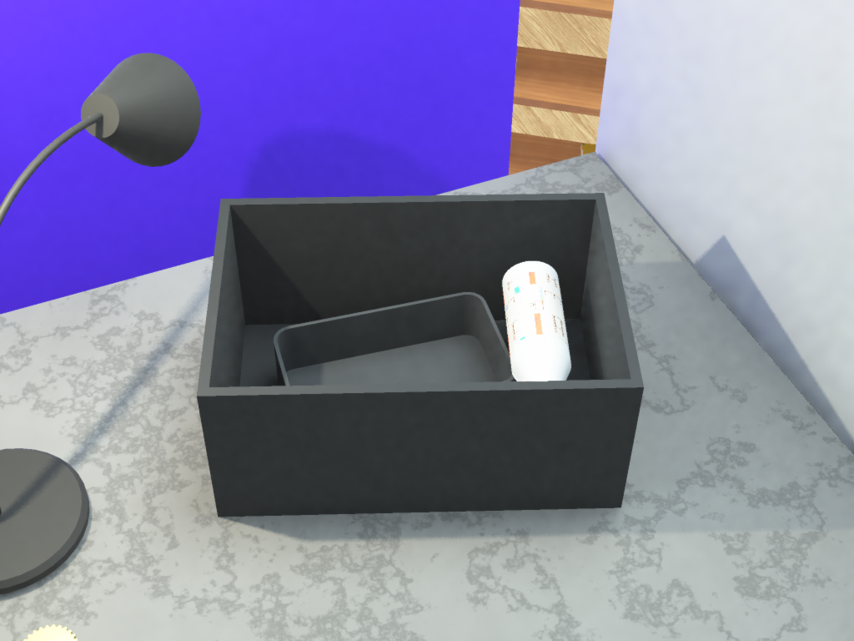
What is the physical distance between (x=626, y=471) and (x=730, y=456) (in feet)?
0.468

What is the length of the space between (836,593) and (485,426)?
351 mm

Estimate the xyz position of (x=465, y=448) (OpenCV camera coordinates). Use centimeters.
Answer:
(3.5, 11.4, 115.5)

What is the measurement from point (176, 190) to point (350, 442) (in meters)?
0.669

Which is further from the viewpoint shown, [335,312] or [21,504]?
[335,312]

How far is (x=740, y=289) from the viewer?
4.588ft

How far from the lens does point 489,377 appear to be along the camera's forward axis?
1.334 metres

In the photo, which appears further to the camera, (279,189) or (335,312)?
(279,189)

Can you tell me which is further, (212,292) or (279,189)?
(279,189)

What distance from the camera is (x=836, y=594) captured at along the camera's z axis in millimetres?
1160

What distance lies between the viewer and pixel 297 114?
1.693m

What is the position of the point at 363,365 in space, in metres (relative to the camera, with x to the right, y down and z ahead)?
(-0.066, 0.047, 1.344)

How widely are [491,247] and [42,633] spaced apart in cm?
56.5

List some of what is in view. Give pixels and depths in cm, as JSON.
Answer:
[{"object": "bottle", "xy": [535, 323], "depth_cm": 124.0}]

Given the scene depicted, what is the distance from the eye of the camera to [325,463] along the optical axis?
1164 millimetres

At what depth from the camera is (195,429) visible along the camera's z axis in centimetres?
129.0

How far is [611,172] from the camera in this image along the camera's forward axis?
1.584 meters

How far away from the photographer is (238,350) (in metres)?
1.326
